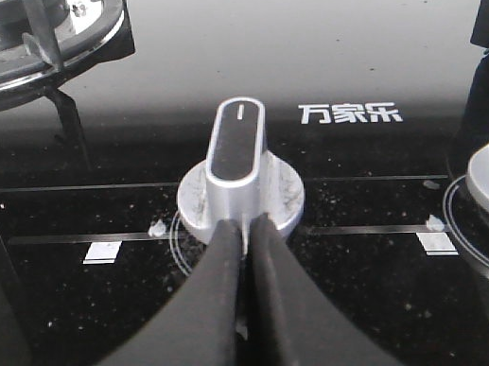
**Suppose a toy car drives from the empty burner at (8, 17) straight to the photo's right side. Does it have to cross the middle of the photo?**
Yes

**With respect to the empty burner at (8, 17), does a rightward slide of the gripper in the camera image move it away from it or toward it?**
Away from it

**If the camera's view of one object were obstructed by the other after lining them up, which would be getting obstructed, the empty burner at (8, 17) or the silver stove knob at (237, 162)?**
The empty burner

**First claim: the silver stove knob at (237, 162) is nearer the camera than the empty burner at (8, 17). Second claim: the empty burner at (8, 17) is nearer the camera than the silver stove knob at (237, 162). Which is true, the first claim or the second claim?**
The first claim

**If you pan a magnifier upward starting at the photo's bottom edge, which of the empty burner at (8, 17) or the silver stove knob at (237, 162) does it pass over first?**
The silver stove knob

